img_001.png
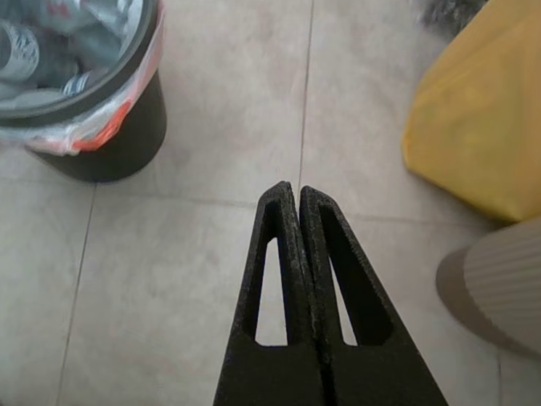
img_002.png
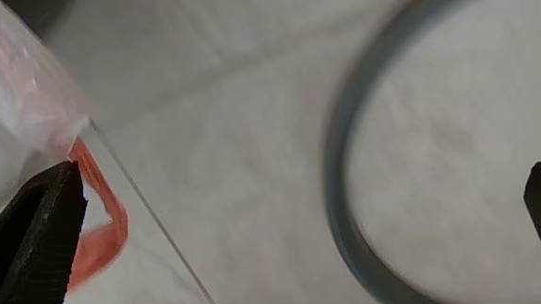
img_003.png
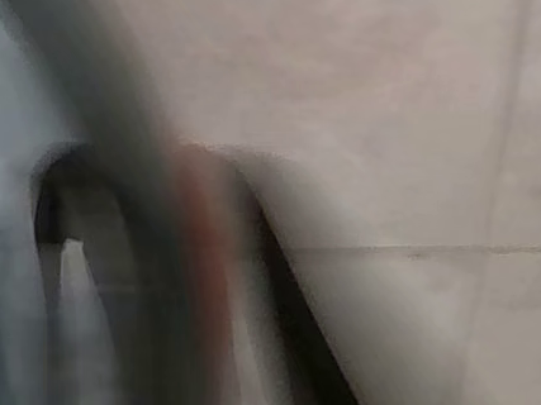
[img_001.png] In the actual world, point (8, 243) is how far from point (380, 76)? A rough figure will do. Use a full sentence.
The distance separating point (8, 243) and point (380, 76) is roughly 620 millimetres.
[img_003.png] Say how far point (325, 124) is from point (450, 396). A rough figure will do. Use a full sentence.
The direct distance between point (325, 124) and point (450, 396) works out to 185 millimetres.
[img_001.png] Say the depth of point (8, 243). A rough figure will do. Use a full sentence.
The z-distance from the camera to point (8, 243) is 656 millimetres.
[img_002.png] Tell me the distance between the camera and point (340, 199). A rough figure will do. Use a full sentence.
From where the picture was taken, point (340, 199) is about 355 millimetres away.
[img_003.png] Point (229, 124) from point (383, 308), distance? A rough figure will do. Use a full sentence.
Taking depth into account, point (229, 124) and point (383, 308) are 136 millimetres apart.
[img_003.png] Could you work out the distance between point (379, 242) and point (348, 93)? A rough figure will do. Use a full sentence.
The estimated distance from point (348, 93) to point (379, 242) is 84 millimetres.
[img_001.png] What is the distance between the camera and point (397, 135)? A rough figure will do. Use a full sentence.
Looking through the camera, point (397, 135) is about 743 millimetres away.
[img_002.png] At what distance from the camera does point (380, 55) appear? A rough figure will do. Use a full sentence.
The distance between the lens and point (380, 55) is 316 millimetres.
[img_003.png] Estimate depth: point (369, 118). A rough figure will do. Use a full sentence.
The depth of point (369, 118) is 416 millimetres.
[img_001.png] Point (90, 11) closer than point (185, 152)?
Yes
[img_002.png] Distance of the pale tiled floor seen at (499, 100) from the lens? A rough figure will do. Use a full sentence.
The distance from the camera to the pale tiled floor seen at (499, 100) is 326 millimetres.
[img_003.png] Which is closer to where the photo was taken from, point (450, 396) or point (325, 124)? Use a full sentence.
Checking point (450, 396) against point (325, 124), the one with less depth is point (325, 124).
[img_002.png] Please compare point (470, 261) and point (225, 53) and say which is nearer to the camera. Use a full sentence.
Looking at point (470, 261) and point (225, 53), what sits nearer the lens is point (225, 53).
